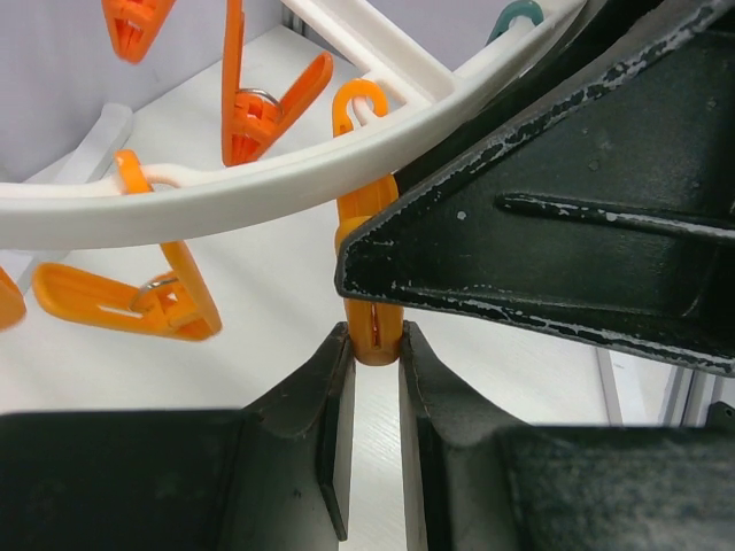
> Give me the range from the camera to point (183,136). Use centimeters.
About 55.1cm.
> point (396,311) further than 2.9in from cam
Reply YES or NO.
YES
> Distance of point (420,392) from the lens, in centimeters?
8.9cm or so.
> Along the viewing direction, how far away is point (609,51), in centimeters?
Point (609,51) sits about 8.0cm away.
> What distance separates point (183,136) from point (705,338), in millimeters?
The distance is about 584mm.
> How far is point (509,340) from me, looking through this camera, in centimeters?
Around 48.6cm.
